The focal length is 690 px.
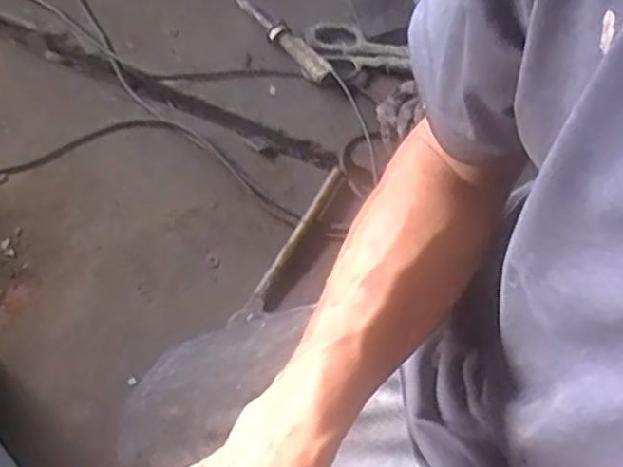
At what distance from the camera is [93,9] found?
936 mm

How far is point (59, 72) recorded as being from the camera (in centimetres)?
88.4

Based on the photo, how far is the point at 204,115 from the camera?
866 millimetres

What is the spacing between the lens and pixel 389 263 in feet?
1.230

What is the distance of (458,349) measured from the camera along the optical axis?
0.453 metres

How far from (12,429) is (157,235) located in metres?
0.255

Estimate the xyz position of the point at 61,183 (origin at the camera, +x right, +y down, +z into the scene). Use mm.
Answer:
(-303, -60, 830)

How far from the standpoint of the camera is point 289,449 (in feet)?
1.007

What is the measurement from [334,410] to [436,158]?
0.164 meters

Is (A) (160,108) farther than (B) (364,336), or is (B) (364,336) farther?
(A) (160,108)

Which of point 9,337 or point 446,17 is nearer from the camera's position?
point 446,17

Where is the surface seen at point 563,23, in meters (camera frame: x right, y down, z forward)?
(0.102, -0.085, 0.280)

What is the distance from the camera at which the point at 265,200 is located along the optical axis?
823 mm

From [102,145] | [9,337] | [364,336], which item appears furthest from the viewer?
[102,145]

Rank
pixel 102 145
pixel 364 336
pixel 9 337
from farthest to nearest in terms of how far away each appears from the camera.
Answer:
pixel 102 145 → pixel 9 337 → pixel 364 336

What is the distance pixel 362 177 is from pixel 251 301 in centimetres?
19.8

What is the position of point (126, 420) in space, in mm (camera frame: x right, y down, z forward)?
(-169, 171, 629)

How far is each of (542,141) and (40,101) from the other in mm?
718

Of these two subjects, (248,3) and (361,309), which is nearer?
(361,309)

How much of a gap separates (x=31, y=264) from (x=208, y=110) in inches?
11.10

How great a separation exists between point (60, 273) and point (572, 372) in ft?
1.980

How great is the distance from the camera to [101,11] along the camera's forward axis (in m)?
0.932

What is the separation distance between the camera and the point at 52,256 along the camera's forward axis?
791mm
